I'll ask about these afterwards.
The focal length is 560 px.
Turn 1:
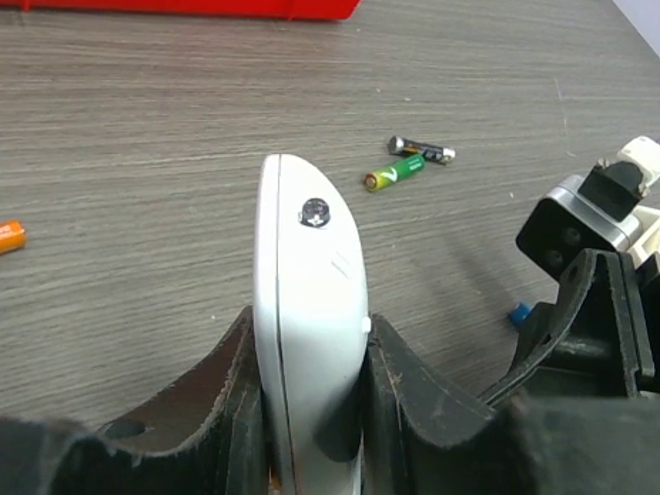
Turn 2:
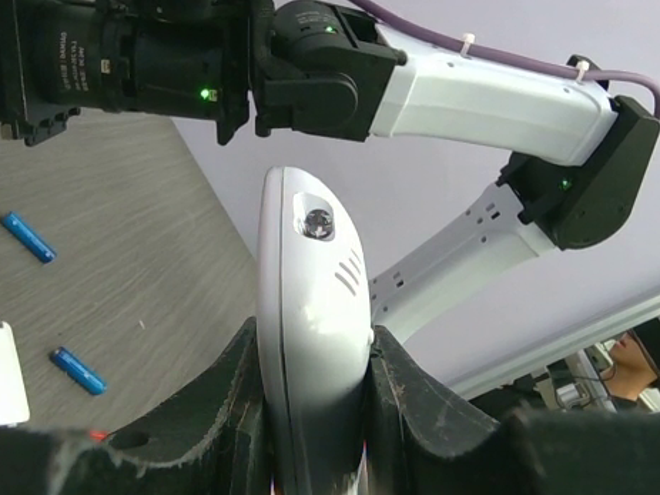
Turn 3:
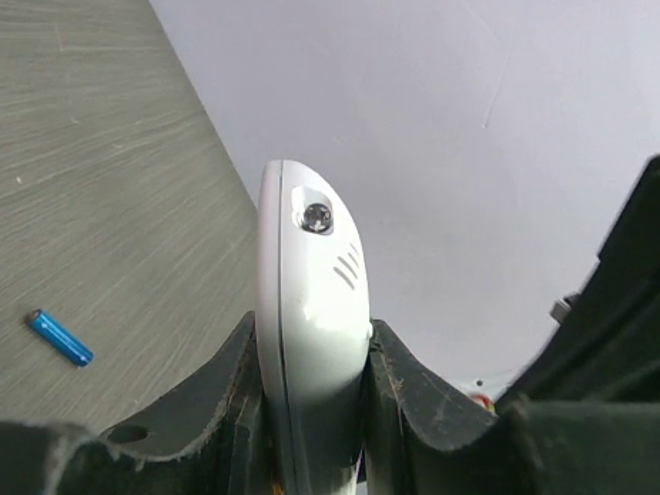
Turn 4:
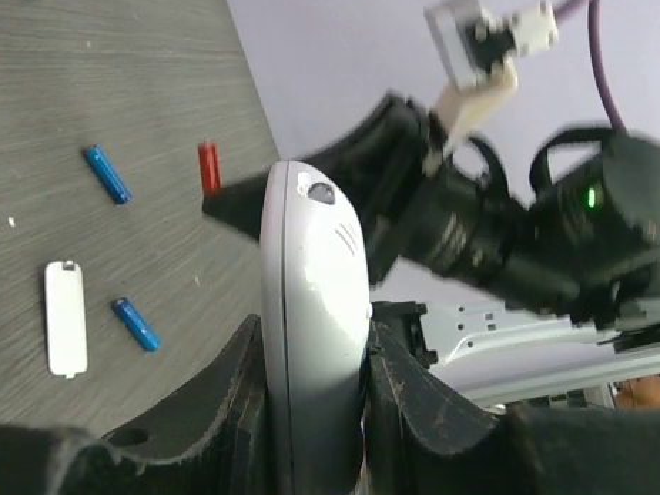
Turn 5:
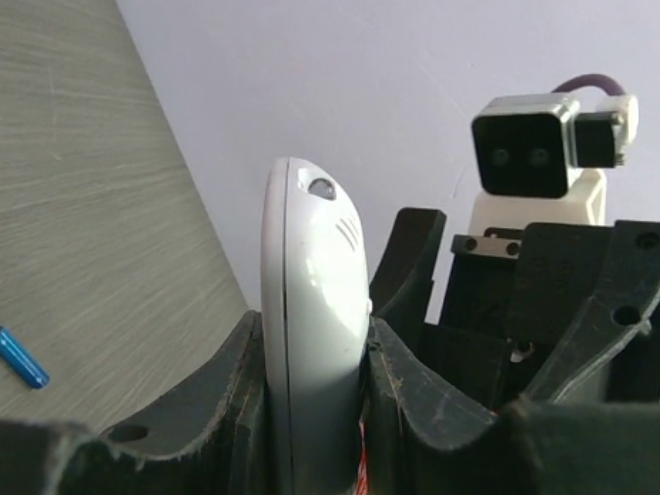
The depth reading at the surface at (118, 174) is 52.7cm.
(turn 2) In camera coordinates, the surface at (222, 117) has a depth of 32.1cm.
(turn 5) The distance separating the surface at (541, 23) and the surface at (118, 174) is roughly 52.5cm.
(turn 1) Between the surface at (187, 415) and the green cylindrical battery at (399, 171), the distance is 24.3cm.
